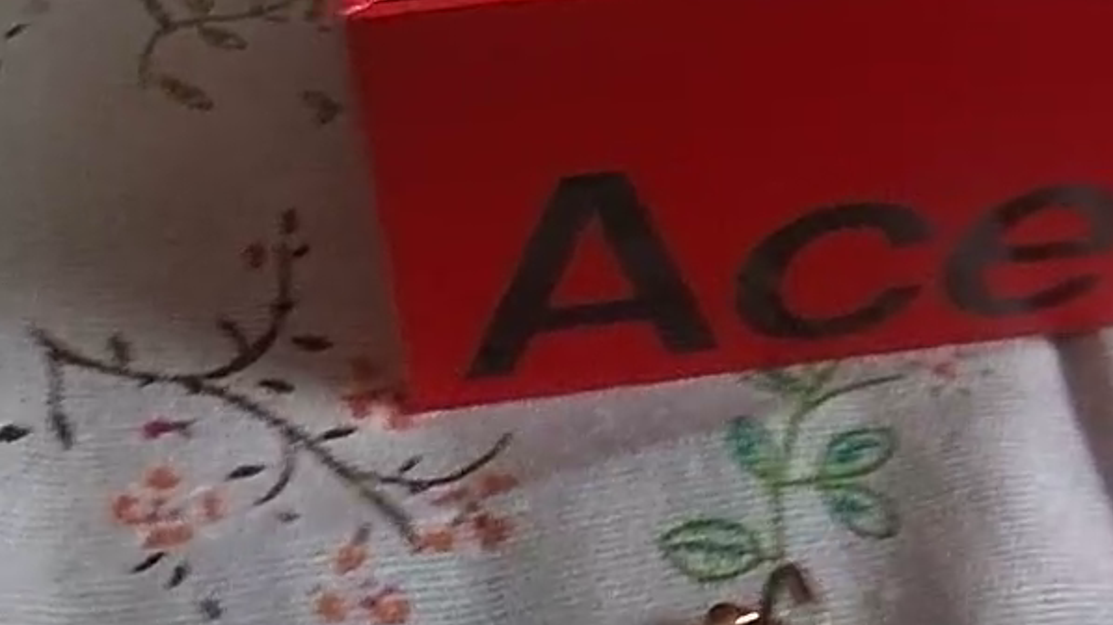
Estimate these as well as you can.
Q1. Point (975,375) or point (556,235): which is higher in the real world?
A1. point (556,235)

